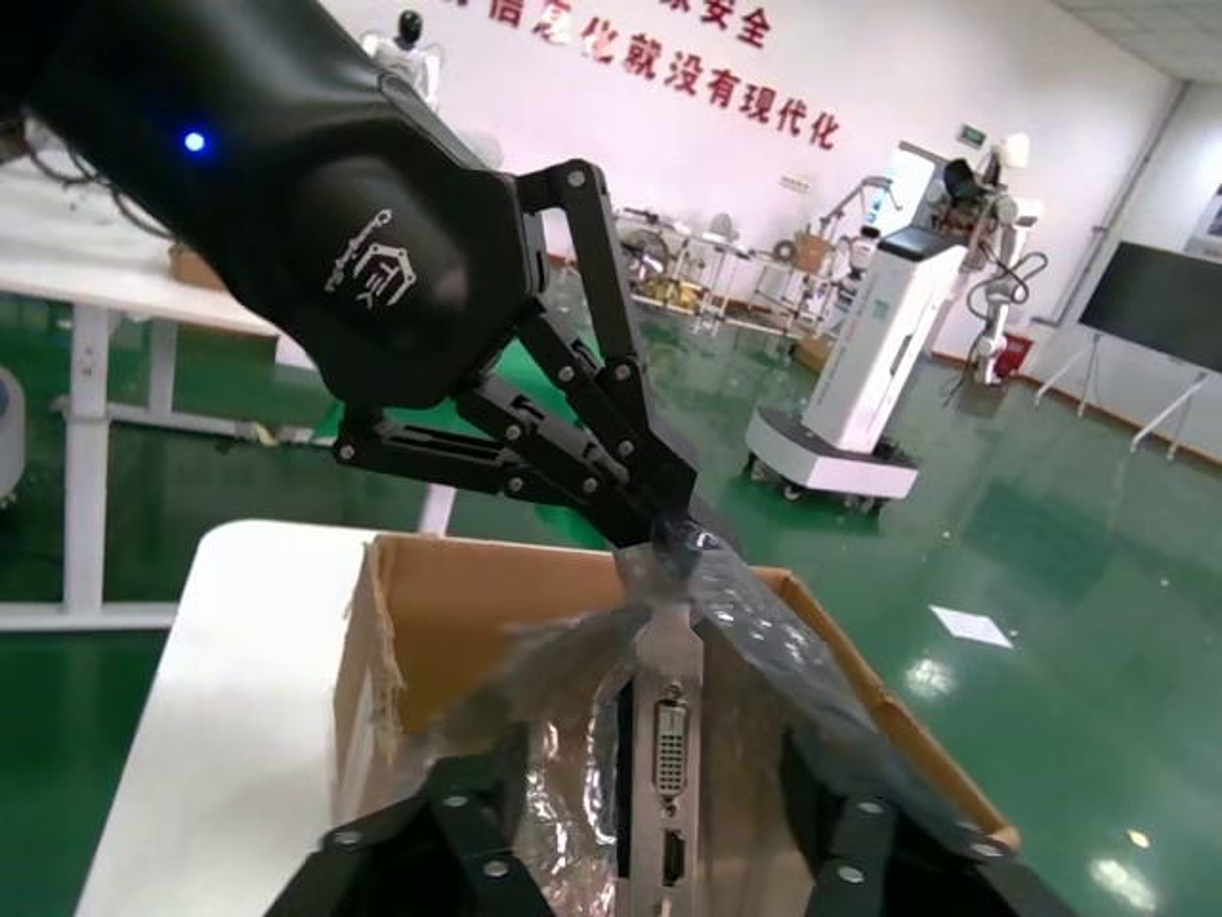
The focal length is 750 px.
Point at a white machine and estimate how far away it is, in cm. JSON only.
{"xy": [969, 228], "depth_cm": 290.4}
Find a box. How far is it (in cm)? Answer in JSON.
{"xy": [434, 600], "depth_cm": 49.1}
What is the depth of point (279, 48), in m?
0.180
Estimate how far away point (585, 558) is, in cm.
51.2
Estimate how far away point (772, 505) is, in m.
3.090
